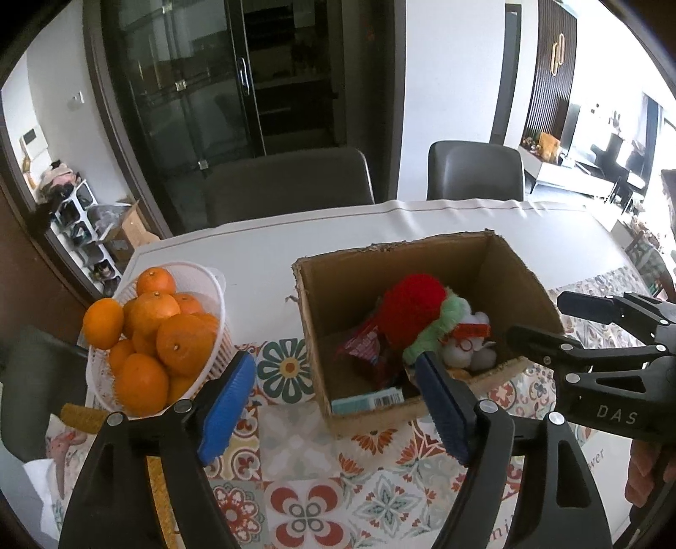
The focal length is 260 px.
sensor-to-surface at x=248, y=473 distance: 24.2 cm
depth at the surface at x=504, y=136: 208.5 cm
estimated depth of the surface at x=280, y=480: 23.7 cm
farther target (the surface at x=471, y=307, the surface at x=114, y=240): the surface at x=114, y=240
